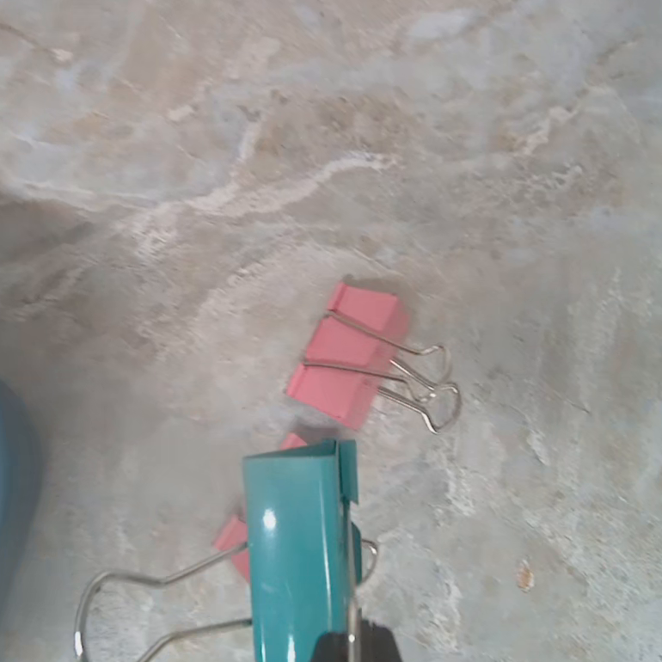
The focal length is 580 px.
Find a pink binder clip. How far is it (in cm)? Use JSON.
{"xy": [350, 360], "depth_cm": 22.9}
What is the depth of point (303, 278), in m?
0.25
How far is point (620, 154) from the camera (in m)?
0.28
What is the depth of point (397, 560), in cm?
23.8
